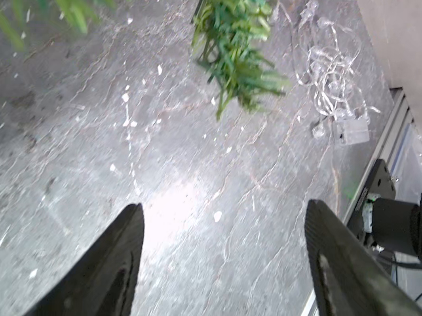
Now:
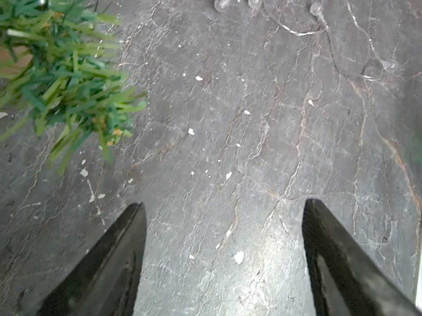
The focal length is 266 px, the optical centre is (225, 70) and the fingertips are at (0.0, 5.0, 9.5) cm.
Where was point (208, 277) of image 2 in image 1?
[193, 223]
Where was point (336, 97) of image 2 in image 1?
[315, 123]
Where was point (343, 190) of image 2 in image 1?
[297, 195]
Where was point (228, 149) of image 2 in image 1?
[234, 129]
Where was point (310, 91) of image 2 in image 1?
[301, 110]
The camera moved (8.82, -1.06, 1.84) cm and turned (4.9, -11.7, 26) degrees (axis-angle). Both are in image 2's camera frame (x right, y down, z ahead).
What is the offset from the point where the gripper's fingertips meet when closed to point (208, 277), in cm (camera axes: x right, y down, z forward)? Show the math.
Match in image 1: (193, 223)
Lens distortion: small
Corrected for the turn = (193, 223) rotated by (-4.9, 11.7, -26) degrees = (327, 244)
Shift in x = 327 − 208 = 119 px
Pixels from centre = 327 − 225 = 102 px
Depth = (focal length × move right − pixels from centre × move ahead) / shift = (266 × 8.82 − 102 × 1.84) / 119 = (2346.12 − 187.68) / 119 = 2158.44 / 119 = 18.1 cm
Right of the camera ≈ -1.1 cm
Down from the camera ≈ 13.2 cm
Offset = (right, down, depth) − fingertips = (-1.1, 13.2, 18.1) − (0.0, 5.0, 9.5) = (-1.1, 8.2, 8.6) cm
Between the fingers? no
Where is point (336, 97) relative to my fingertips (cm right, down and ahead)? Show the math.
Match in image 1: (315, 123)
Lens distortion: small
Corrected for the turn = (315, 123) rotated by (-4.9, 11.7, -26) degrees = (403, 89)
Shift in x = 403 − 336 = 67 px
Pixels from centre = 403 − 225 = 178 px
Depth = (focal length × move right − pixels from centre × move ahead) / shift = (266 × 8.82 − 178 × 1.84) / 67 = (2346.12 − 327.52) / 67 = 2018.6 / 67 = 30.1 cm
Right of the camera ≈ 12.6 cm
Down from the camera ≈ 2.9 cm
Offset = (right, down, depth) − fingertips = (12.6, 2.9, 30.1) − (0.0, 5.0, 9.5) = (12.6, -2.1, 20.6) cm
Between the fingers? no
